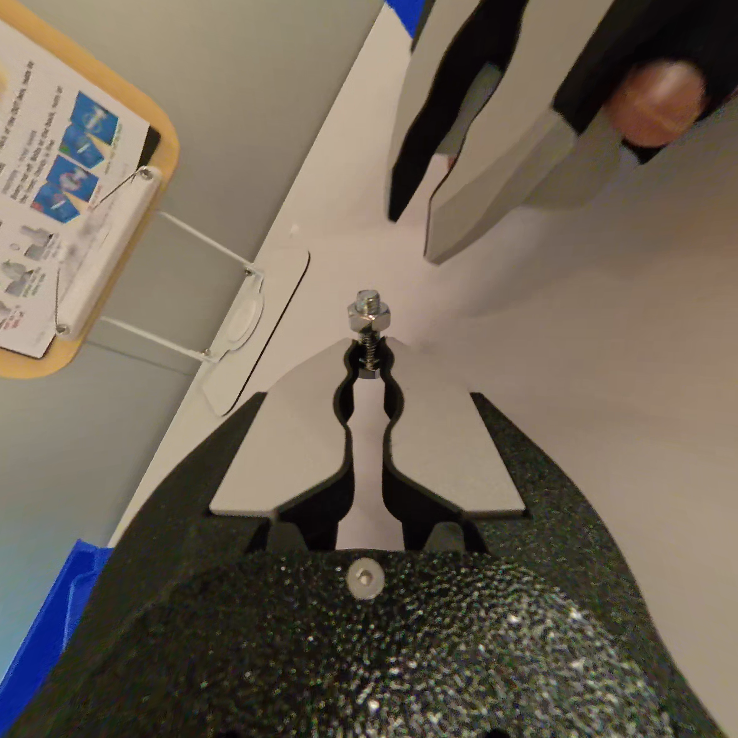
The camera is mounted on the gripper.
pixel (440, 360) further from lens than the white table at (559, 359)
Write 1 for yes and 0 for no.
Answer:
1
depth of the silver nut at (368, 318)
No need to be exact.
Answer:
roughly 0.12 meters
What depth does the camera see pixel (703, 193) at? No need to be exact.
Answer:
roughly 0.13 meters
